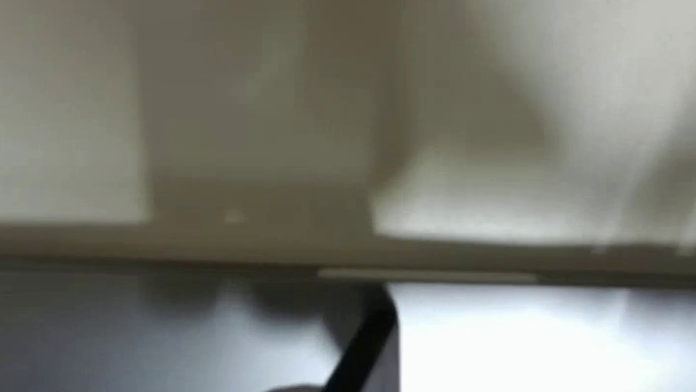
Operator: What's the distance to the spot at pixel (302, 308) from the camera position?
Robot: roughly 6.3in
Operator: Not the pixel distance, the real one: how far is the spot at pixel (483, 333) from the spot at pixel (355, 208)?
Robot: roughly 1.6in
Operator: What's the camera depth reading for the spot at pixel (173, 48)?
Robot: roughly 5.7in
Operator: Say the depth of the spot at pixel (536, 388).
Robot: roughly 6.5in
